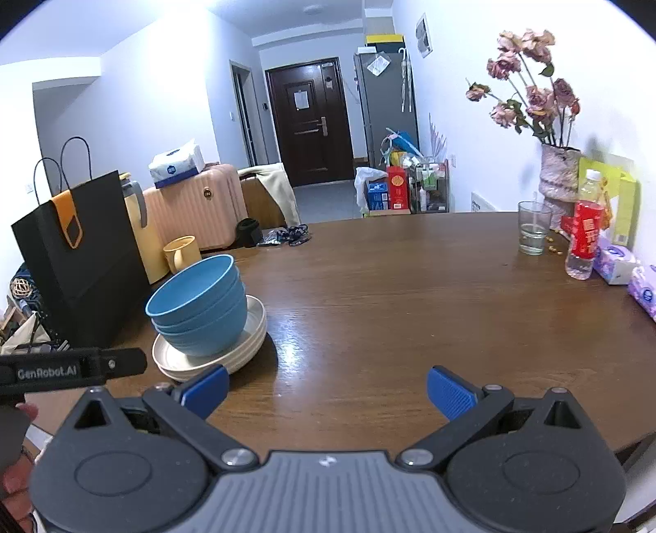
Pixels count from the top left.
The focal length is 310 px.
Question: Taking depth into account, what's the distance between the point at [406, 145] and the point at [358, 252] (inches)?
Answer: Approx. 91.4 inches

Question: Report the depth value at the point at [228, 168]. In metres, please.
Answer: Approx. 0.798 metres

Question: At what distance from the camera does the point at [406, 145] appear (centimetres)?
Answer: Approx. 252.4 centimetres

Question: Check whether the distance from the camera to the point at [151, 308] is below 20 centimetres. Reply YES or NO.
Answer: NO

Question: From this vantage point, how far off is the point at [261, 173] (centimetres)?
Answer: Approx. 101.4 centimetres

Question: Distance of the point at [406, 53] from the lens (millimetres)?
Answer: Approx. 2358 millimetres

